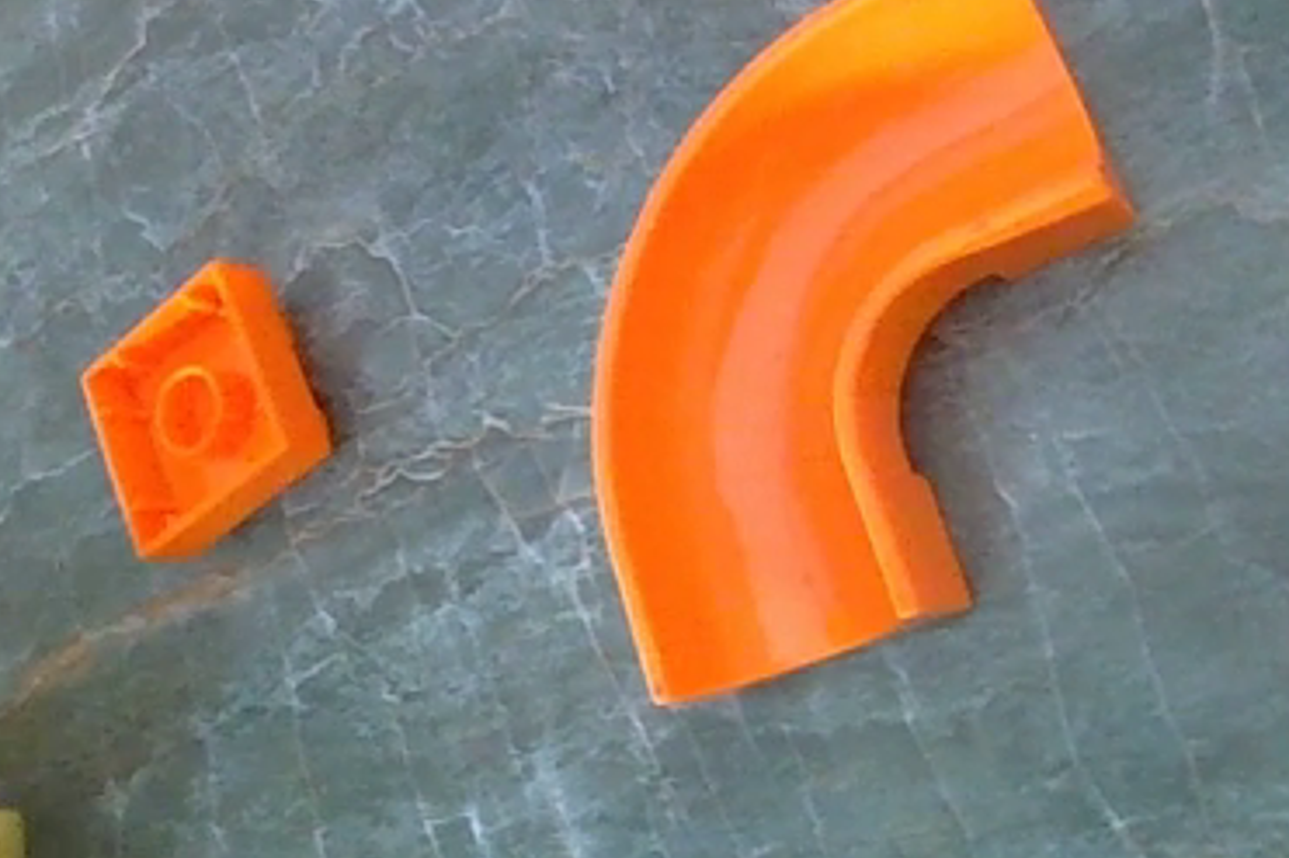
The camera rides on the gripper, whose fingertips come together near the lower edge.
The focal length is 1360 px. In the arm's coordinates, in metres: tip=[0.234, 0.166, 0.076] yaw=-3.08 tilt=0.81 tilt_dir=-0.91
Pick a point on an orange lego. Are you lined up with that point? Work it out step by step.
Orange lego: at (210, 418)
Spot straight below the gripper: (973, 746)
Offset right in the picture ~ -0.109 m
Offset up in the picture ~ 0.041 m
Picture right, in the arm's axes = (cos(yaw), sin(yaw)) = (cos(-3.08), sin(-3.08)) = (-0.998, -0.062)
Picture up, in the arm's axes = (-sin(yaw), cos(yaw)) = (0.062, -0.998)
Move = offset right * picture right + offset up * picture up = -0.109 * (-0.998, -0.062) + 0.041 * (0.062, -0.998) = (0.111, -0.034) m
New position = tip + move = (0.234, 0.166) + (0.111, -0.034) = (0.345, 0.132) m
Length of the move = sqrt(0.111**2 + (-0.034)**2) = 0.116 m
Lined up (within 0.02 m)? 0.116 >= 0.02, so no
